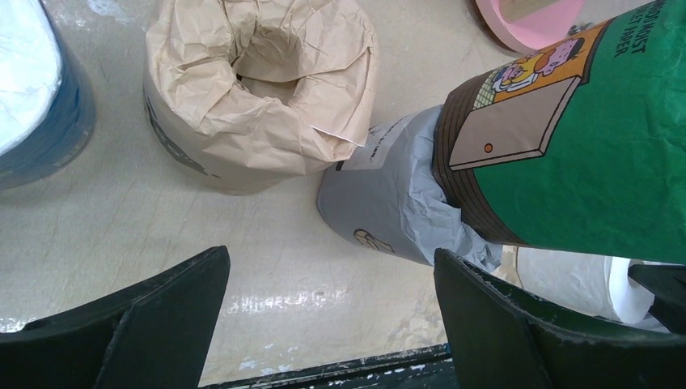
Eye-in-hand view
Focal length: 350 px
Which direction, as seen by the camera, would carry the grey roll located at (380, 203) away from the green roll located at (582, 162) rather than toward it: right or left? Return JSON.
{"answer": "left"}
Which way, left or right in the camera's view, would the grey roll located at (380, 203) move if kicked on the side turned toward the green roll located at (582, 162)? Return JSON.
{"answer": "left"}
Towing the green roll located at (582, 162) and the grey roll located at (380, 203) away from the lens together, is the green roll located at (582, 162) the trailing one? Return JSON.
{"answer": "yes"}
